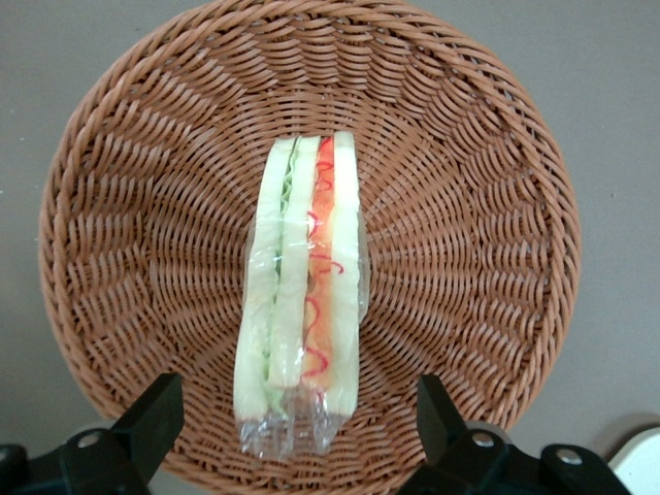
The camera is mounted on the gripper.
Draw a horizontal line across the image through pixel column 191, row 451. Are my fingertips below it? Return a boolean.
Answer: False
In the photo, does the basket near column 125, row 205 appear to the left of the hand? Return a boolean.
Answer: True
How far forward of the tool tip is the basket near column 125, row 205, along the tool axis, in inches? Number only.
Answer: 3.5
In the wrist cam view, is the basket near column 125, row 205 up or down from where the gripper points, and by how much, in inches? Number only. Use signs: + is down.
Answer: -2.6
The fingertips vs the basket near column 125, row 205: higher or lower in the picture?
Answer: Lower
